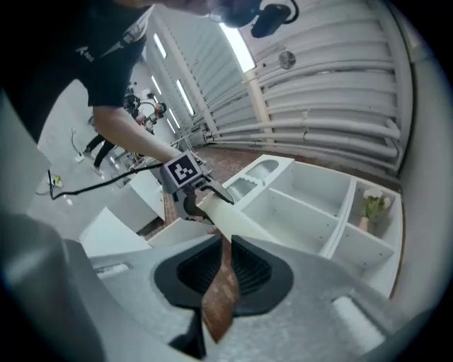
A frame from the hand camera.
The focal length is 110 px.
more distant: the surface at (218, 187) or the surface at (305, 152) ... the surface at (305, 152)
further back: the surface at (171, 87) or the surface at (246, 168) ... the surface at (171, 87)
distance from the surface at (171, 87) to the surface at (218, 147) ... 467 cm
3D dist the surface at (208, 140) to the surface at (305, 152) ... 298 cm
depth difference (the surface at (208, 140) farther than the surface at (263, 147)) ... 172 cm
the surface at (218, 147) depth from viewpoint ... 315 cm
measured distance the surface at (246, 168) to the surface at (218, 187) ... 63 cm
